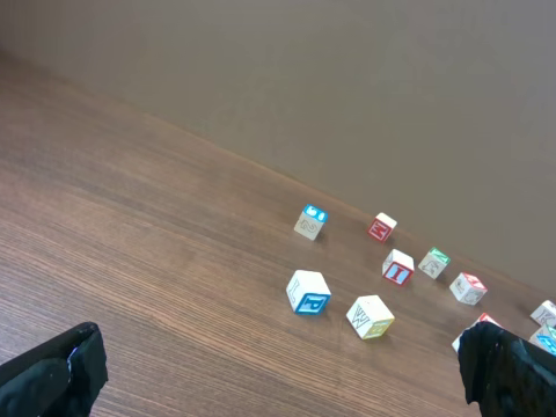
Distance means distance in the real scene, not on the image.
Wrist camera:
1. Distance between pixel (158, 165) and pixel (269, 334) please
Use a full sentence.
Pixel (158, 165) and pixel (269, 334) are 28.1 cm apart.
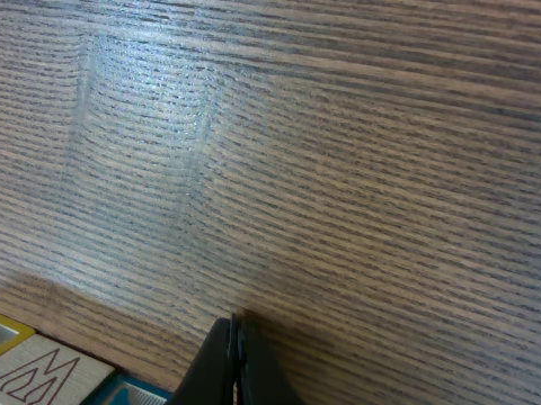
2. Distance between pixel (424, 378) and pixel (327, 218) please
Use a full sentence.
Pixel (424, 378) and pixel (327, 218) are 4.5 cm apart.
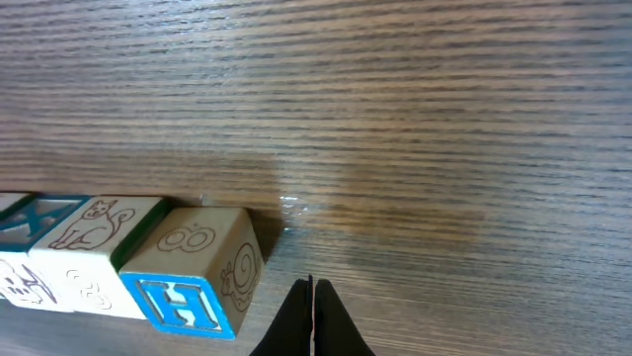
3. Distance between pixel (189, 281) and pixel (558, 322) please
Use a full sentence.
Pixel (189, 281) and pixel (558, 322) are 12.4 cm apart.
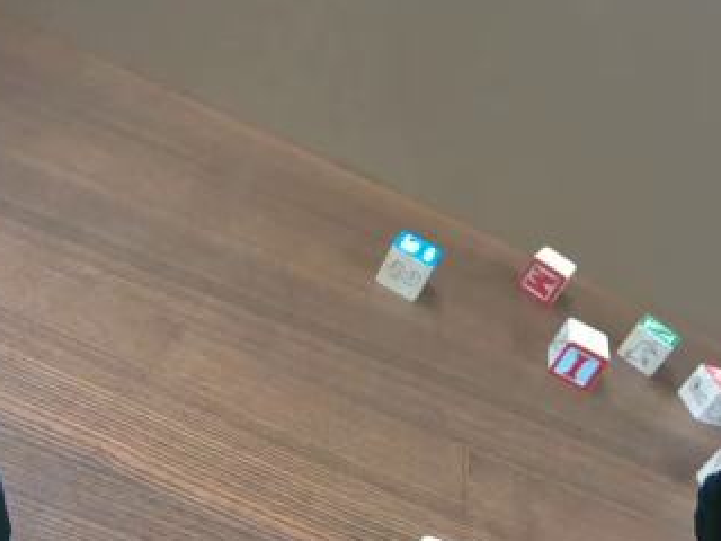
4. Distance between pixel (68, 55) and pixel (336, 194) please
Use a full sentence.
Pixel (68, 55) and pixel (336, 194) are 24.7 cm apart.
